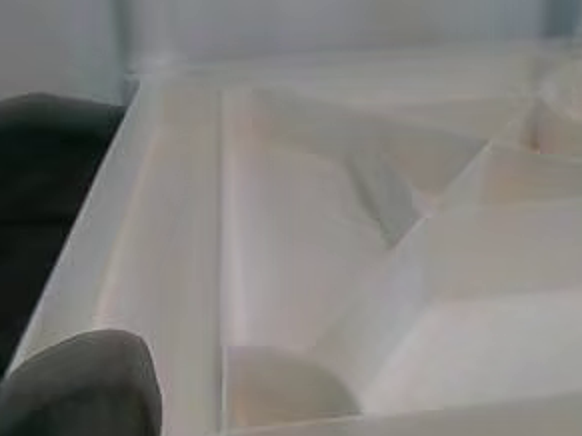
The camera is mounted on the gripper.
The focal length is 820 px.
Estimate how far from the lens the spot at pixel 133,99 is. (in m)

Approximately 0.530 meters.

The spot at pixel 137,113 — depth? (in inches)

The spot at pixel 137,113 sits about 19.8 inches away.

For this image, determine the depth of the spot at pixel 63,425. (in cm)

The spot at pixel 63,425 sits about 7.5 centimeters away.

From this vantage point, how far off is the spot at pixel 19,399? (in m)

The spot at pixel 19,399 sits about 0.078 meters away.

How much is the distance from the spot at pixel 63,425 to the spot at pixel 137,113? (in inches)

My estimate is 17.4 inches.

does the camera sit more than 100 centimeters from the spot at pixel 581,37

no

